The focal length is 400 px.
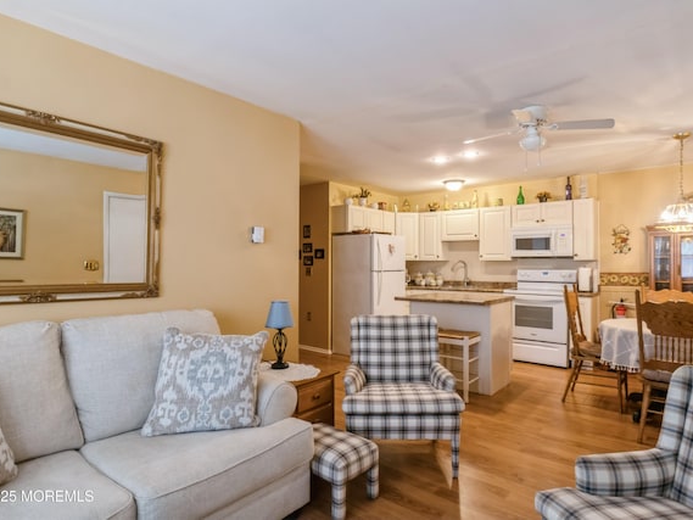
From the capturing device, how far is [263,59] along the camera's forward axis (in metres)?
2.43

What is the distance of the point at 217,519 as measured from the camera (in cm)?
166

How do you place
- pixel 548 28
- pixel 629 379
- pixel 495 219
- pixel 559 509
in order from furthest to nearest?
pixel 495 219, pixel 629 379, pixel 548 28, pixel 559 509

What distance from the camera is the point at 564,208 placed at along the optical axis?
5156mm

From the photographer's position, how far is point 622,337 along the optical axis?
3160mm

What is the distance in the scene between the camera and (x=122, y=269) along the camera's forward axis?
2.40 meters

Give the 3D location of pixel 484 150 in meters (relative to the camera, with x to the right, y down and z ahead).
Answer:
(1.46, -1.16, 4.15)

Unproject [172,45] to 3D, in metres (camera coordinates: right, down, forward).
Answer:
(-0.98, -1.21, 2.29)

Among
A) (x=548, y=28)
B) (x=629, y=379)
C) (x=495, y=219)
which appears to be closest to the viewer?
(x=548, y=28)

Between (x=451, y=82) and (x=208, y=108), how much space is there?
168 cm

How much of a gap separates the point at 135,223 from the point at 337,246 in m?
3.51

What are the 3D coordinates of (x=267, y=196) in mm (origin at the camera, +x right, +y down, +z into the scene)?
(-627, -505, 3187)

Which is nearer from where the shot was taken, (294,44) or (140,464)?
(140,464)

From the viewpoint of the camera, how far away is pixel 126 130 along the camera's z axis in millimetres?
2418

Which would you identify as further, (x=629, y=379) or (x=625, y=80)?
(x=629, y=379)

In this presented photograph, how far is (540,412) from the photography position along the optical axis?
3.43 m

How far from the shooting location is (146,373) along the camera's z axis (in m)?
2.06

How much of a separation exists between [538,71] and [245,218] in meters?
2.24

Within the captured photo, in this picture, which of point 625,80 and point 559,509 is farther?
point 625,80

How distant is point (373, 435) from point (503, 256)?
4.14 meters

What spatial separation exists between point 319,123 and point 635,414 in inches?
145

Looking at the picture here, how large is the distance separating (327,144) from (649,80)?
2663 mm

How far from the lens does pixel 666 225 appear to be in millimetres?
4228
